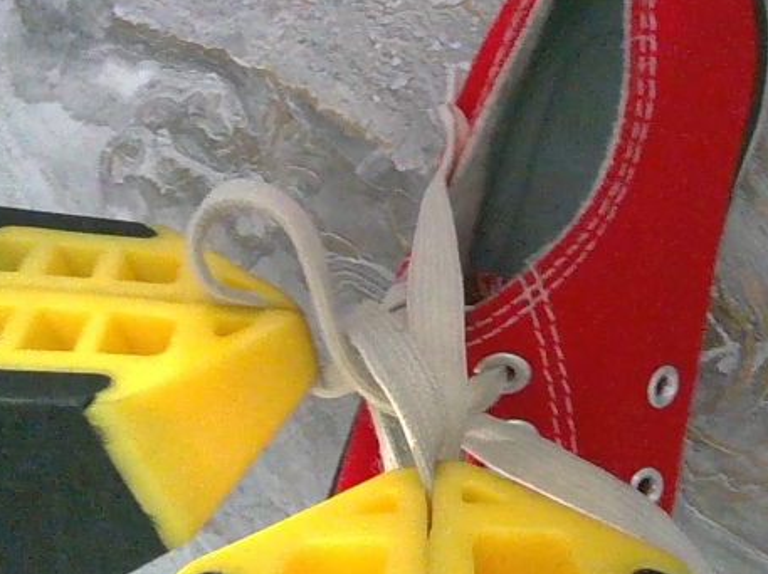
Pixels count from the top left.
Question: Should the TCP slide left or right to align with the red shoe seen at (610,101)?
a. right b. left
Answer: a

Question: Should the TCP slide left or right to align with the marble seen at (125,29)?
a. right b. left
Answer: b

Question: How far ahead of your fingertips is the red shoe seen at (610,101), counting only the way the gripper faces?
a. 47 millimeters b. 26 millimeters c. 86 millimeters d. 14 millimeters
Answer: a

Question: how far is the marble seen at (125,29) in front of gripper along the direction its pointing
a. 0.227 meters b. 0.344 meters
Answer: a

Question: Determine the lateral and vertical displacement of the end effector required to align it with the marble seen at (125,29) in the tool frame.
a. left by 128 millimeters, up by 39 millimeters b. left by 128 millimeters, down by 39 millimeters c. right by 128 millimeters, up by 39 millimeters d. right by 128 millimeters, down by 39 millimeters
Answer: a

